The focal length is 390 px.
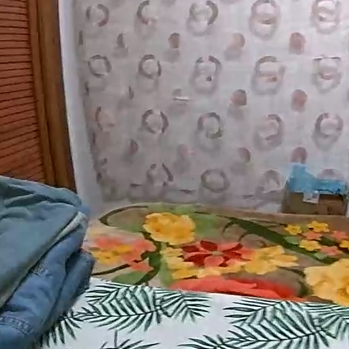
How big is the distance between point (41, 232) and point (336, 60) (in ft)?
5.90

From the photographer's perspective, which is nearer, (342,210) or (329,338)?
(329,338)

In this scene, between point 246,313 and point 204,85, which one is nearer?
point 246,313

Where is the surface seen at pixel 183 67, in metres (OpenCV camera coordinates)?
(0.041, -0.578, 2.100)

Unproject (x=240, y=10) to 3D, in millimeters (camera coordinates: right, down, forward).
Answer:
(324, -862, 1940)

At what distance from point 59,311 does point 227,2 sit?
1890 millimetres

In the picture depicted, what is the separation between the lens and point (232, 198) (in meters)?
2.17

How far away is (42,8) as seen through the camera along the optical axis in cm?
127.8

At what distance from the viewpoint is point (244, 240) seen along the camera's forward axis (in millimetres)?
1251

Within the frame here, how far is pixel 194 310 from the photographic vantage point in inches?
18.72

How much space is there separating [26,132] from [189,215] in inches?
25.47

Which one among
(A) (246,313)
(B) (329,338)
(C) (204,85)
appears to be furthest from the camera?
(C) (204,85)

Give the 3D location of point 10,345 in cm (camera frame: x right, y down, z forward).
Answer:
(-17.5, 17.0, 36.9)

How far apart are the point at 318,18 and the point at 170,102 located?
0.90 meters

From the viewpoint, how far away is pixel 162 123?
7.246ft

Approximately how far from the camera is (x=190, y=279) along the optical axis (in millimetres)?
1021

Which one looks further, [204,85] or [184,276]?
[204,85]

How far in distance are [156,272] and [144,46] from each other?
1452mm

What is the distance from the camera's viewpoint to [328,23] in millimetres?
1814

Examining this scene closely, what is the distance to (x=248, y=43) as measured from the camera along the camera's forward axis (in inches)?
77.43

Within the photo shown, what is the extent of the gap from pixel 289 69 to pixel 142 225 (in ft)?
3.70

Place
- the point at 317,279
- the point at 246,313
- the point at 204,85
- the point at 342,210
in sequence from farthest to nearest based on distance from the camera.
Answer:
the point at 204,85, the point at 342,210, the point at 317,279, the point at 246,313

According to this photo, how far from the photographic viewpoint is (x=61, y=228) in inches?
18.89
